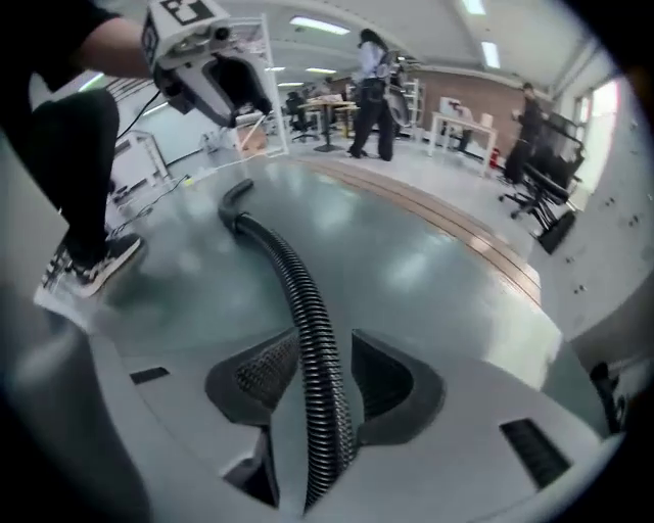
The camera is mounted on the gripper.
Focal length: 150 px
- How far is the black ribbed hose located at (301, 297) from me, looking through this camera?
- 13.2 centimetres
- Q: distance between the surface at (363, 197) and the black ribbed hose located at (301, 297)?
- 31.5 centimetres
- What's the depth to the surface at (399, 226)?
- 27.8 centimetres
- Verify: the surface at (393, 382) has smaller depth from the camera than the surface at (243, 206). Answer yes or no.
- yes
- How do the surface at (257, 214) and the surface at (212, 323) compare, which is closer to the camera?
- the surface at (212, 323)
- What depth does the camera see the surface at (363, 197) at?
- 36.1 centimetres
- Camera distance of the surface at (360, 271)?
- 21.3 centimetres
